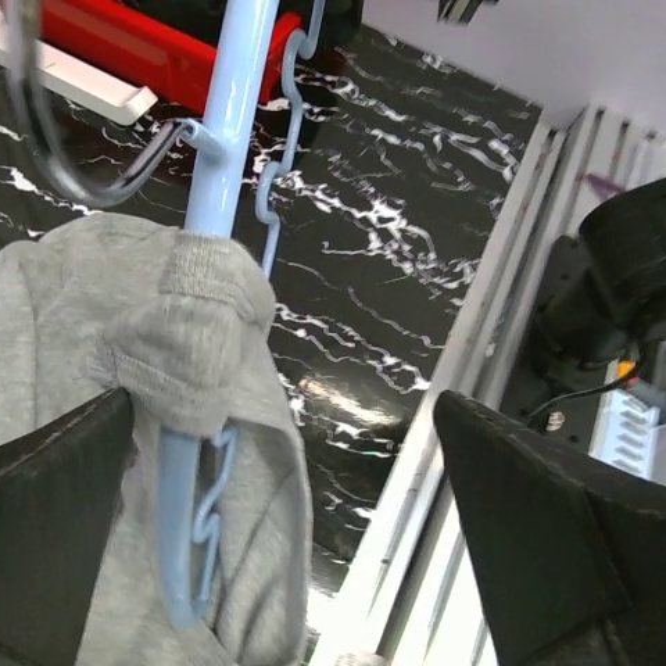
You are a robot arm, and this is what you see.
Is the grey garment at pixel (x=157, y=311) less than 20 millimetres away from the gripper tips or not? nope
